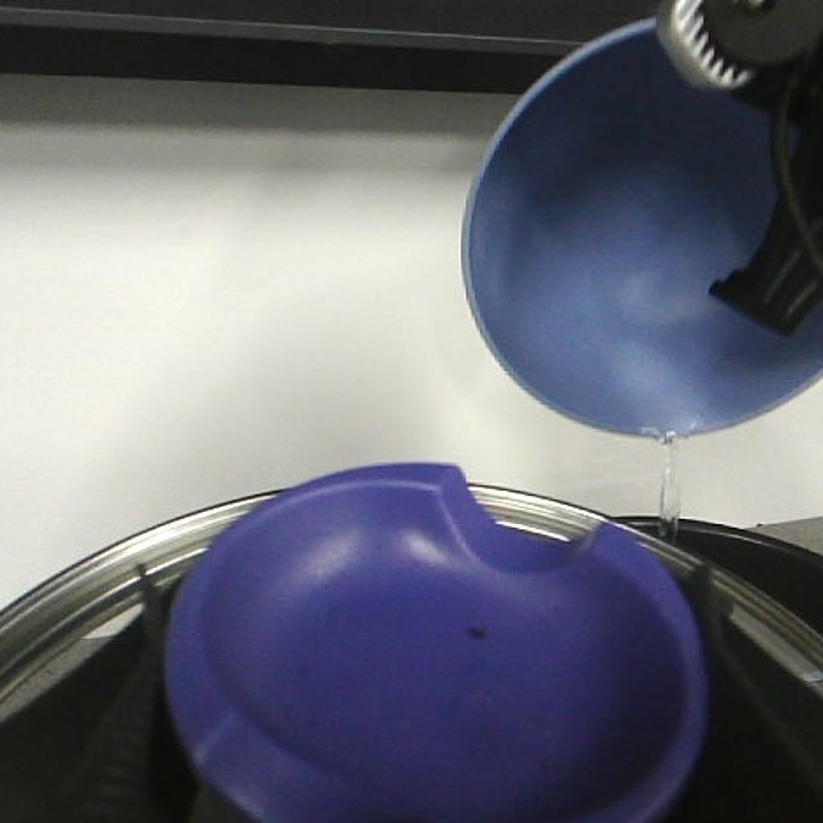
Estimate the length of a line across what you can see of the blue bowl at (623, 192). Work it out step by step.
Actual span ≈ 12.9 cm
Edge pixels: (559, 65), (707, 430)
Apparent span = √((707 - 559)² + (430 - 65)²) = 394 px
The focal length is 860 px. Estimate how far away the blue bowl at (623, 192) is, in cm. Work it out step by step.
Depth = focal length × actual span / apparent span = 860 × 12.9 / 394 = 28.2 cm
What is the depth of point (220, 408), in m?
0.468
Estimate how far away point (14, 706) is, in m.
0.152
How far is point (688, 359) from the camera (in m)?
0.307
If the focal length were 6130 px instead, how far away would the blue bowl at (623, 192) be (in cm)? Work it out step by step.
Depth = focal length × actual span / apparent span = 6130 × 12.9 / 394 = 200.7 cm
